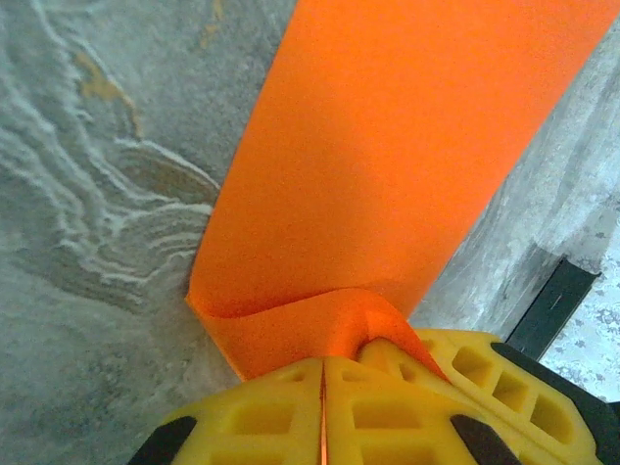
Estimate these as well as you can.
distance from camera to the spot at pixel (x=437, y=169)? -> It's roughly 10 cm from the lens.
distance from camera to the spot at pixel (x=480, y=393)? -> It's roughly 10 cm from the lens.
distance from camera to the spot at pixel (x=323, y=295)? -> It's roughly 9 cm from the lens.
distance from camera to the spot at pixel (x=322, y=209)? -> It's roughly 7 cm from the lens.
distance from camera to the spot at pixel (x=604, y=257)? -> It's roughly 61 cm from the lens.
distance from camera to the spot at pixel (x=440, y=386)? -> It's roughly 9 cm from the lens.
